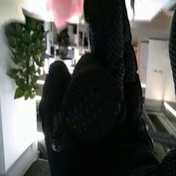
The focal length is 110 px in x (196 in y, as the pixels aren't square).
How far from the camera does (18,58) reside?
2.332 meters

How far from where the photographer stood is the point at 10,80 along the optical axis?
7.863ft

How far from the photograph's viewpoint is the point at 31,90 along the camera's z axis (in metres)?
2.540

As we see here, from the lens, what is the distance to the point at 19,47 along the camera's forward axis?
2.291 meters

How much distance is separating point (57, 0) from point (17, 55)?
2603 millimetres

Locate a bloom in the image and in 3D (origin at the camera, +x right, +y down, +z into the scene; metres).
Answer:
(69, 3), at (-0.018, -0.046, 0.111)

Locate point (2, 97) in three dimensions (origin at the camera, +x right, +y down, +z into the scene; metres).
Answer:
(-1.619, 0.109, 2.278)

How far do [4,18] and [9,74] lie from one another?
103.68 inches

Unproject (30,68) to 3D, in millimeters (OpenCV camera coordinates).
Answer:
(-1197, -232, 2465)

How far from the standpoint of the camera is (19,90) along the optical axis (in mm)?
2475

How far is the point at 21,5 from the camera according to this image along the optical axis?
16.3cm

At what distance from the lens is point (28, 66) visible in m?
2.433

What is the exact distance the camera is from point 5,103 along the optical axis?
2.337 meters
